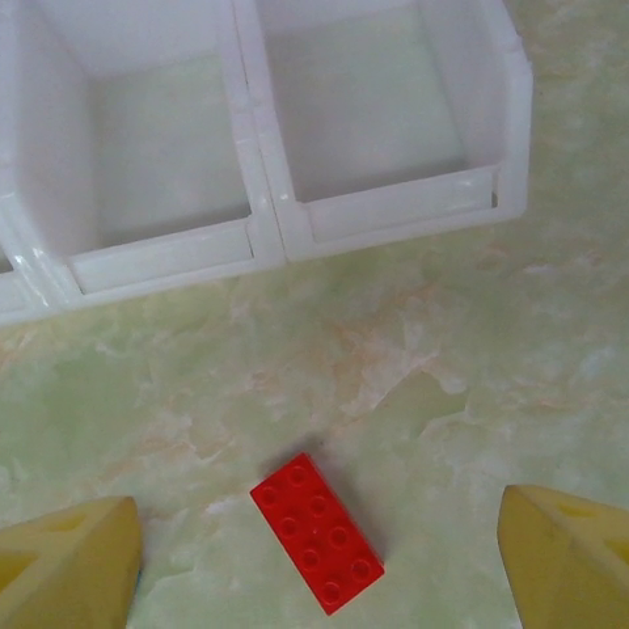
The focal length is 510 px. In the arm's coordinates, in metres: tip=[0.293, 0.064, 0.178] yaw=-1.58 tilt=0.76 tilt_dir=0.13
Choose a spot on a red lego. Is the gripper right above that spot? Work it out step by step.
Red lego: pixel (300, 507)
Where the gripper would land: (364, 494)
Gap right in the picture ≈ -0.028 m
Gap up in the picture ≈ -0.004 m
Picture right, in the arm's axes = (cos(yaw), sin(yaw)) = (cos(-1.58), sin(-1.58)) = (-0.009, -1.000)
Picture up, in the arm's axes = (-sin(yaw), cos(yaw)) = (1.000, -0.009)
Move = gap right × picture right + gap up × picture up = -0.028 × (-0.009, -1.000) + (-0.004) × (1.000, -0.009) = (-0.004, 0.028) m
Goal = tip + move = (0.293, 0.064) + (-0.004, 0.028) = (0.289, 0.092) m
Distance to move = √((-0.004)² + 0.028²) = 0.028 m
Lined up (within 0.02 m)? 0.028 ≥ 0.02, so no
